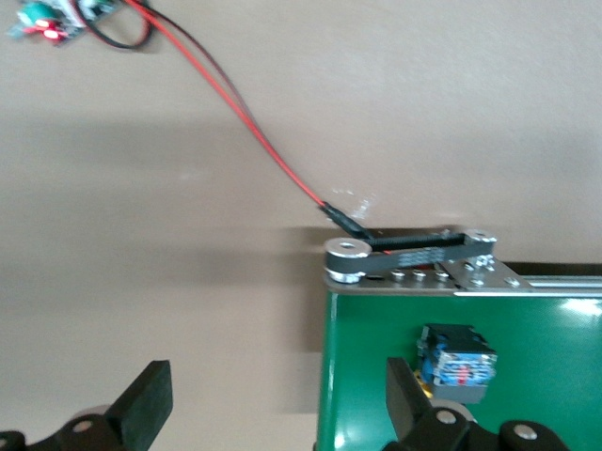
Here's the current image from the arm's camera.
1. Who is nearer to the camera, the spot at pixel (159,39) or the spot at pixel (378,196)?
1. the spot at pixel (378,196)
2. the spot at pixel (159,39)
2
2. Could you estimate how far the spot at pixel (553,76) is from the camera?
1. 9.8 cm
2. 15.7 cm
3. 25.1 cm
3
3. Based on this photo, what's the distance between the spot at pixel (378,196) and the spot at pixel (553,76)?
1. 7.0 cm
2. 3.4 cm
3. 14.5 cm
3
4. ok so the spot at pixel (453,23) and the spot at pixel (102,267), which one is further away from the camera in this shot
1. the spot at pixel (102,267)
2. the spot at pixel (453,23)
1
5. What is the distance between the camera and the spot at pixel (581,374)?
1. 48.4 cm
2. 25.6 cm
3. 13.5 cm
2
6. Estimate the camera's range to the spot at pixel (302,194).
1. 42.6 cm
2. 27.1 cm
2
7. Give me the direct distance from the spot at pixel (302,194) to the spot at pixel (453,23).
1. 24.5 cm
2. 15.2 cm
2
